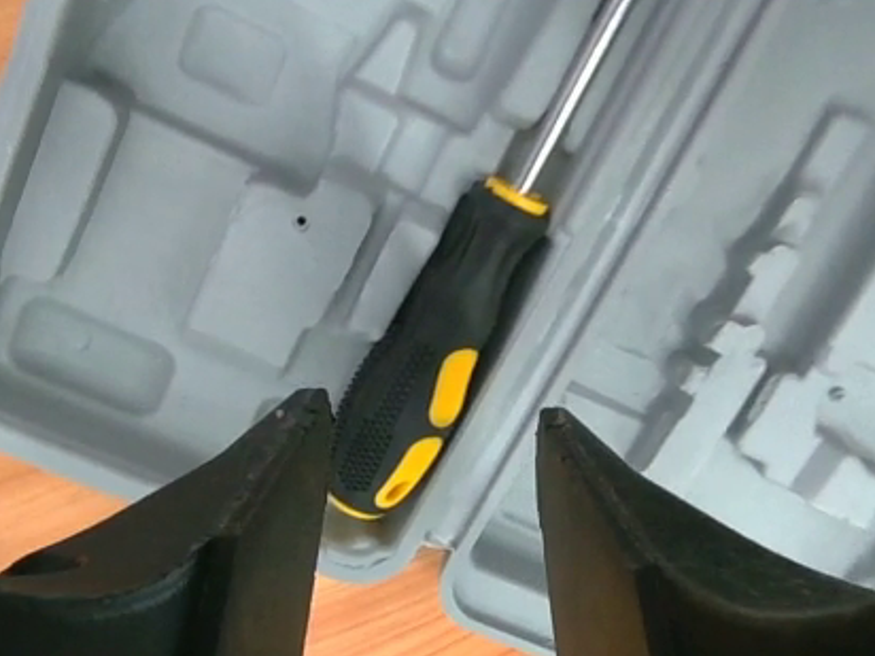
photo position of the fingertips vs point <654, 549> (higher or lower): higher
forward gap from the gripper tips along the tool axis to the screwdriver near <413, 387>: 0.02m
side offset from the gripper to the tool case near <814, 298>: right 0.09m
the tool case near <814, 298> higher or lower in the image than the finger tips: higher
